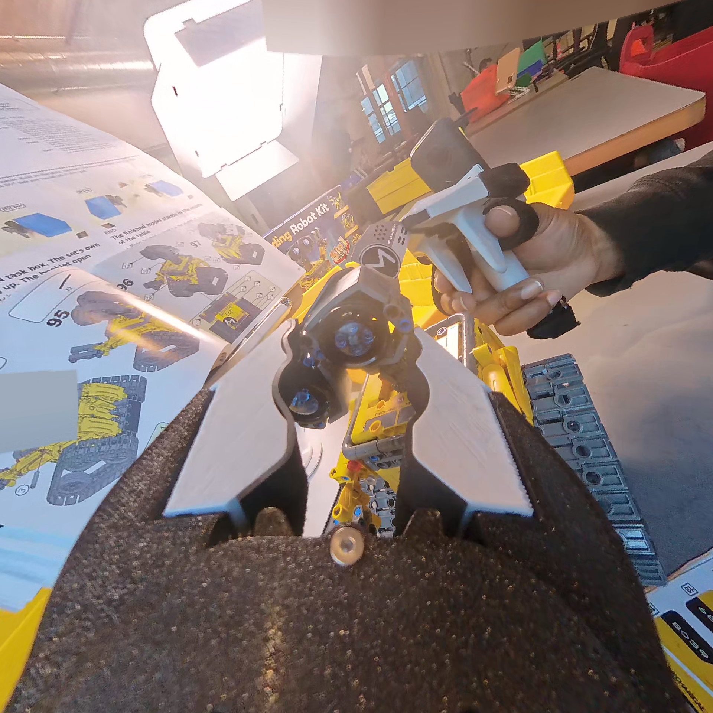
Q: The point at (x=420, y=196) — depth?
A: 0.939 meters, roughly.
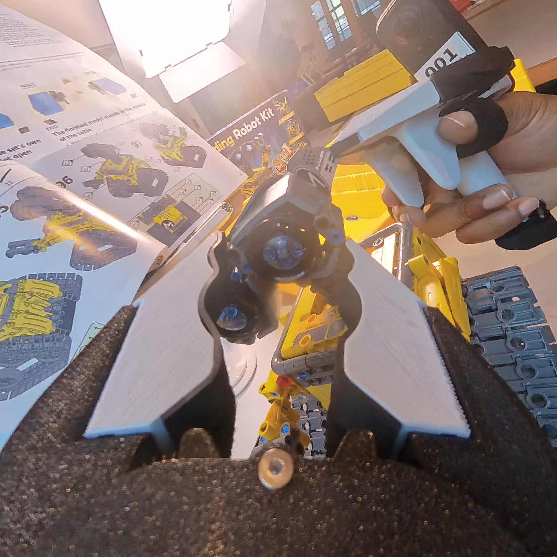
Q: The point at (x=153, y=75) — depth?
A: 0.613 meters, roughly.
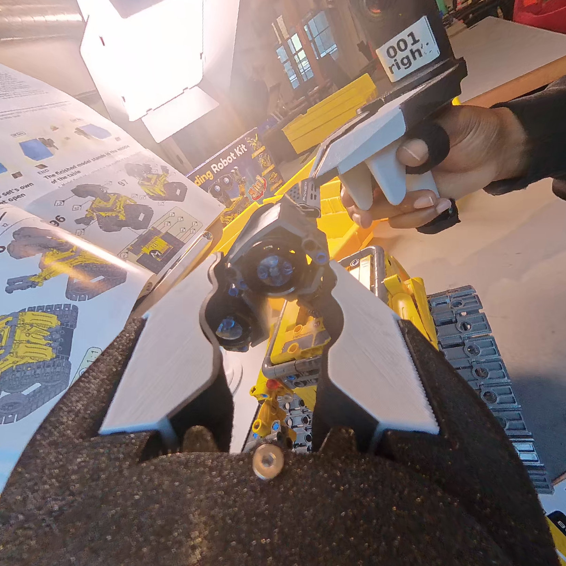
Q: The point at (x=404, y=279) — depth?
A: 0.185 meters, roughly.
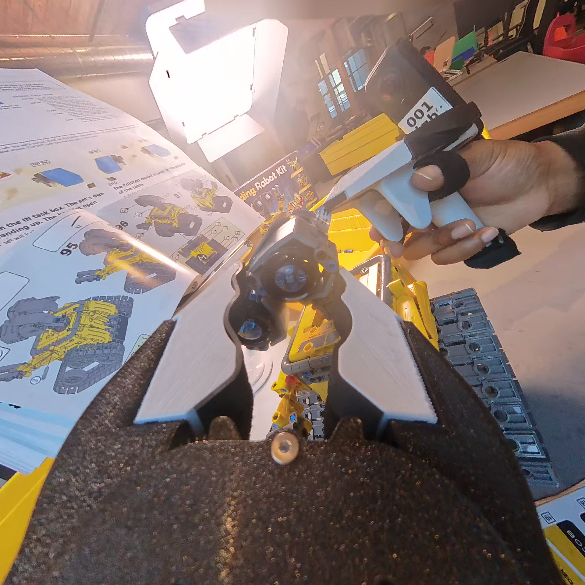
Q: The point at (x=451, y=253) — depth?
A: 0.211 meters, roughly.
